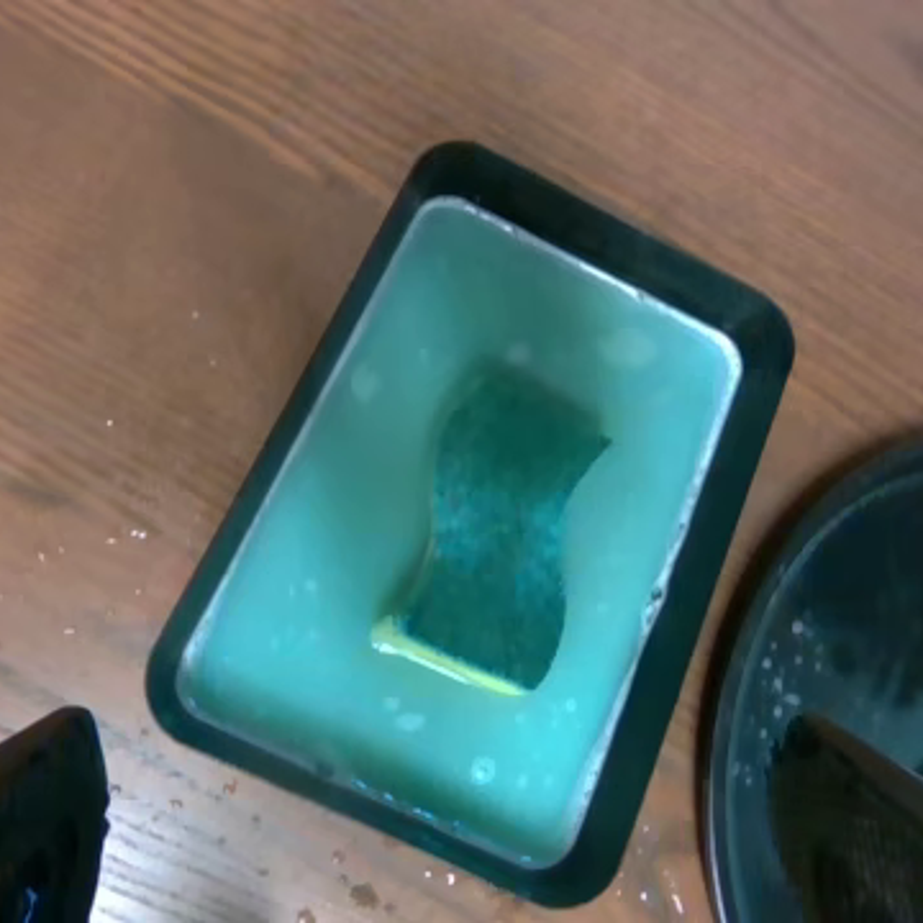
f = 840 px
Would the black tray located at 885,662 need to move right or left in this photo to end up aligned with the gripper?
Left
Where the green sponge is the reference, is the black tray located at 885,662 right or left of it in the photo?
Right
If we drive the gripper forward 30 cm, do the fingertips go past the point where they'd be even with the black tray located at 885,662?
Yes
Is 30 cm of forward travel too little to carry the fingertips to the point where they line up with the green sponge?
No
